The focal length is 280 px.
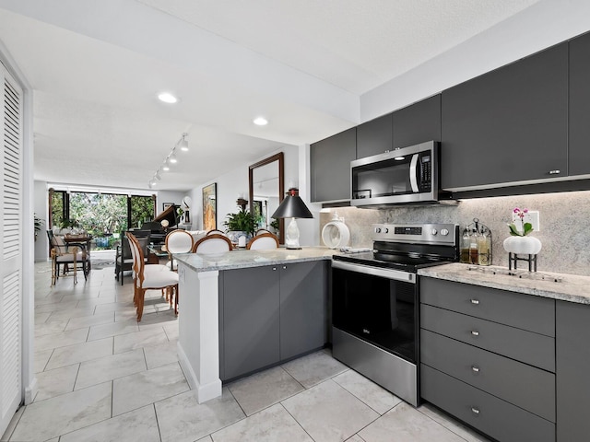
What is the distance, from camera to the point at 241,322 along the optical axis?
2.01m

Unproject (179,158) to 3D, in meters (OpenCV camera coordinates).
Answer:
(-2.18, -1.17, 5.28)

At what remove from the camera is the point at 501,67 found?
172 centimetres

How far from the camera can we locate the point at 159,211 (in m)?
10.3

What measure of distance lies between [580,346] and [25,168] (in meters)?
3.12

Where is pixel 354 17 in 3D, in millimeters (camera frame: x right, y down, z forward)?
(364, -1249, 1711)

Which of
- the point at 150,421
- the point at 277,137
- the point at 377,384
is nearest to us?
the point at 150,421

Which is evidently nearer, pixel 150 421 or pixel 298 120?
pixel 150 421

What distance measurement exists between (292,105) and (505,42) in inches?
56.7

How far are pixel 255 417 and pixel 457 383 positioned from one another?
46.7 inches

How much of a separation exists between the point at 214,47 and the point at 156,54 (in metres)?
0.39

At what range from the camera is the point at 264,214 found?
15.5ft

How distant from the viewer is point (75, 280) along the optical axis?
530cm

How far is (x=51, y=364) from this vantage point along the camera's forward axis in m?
2.30

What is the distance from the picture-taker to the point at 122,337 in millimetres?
2852

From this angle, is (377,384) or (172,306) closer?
(377,384)

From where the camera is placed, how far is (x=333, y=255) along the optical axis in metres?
2.37

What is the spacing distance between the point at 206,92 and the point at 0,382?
6.80ft

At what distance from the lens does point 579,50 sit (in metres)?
1.42

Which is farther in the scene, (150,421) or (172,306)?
(172,306)

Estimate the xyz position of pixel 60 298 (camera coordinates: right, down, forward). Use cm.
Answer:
(-352, 117, 420)

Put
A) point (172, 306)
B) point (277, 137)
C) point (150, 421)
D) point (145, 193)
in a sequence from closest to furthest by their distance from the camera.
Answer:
point (150, 421)
point (277, 137)
point (172, 306)
point (145, 193)

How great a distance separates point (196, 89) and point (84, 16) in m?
0.68
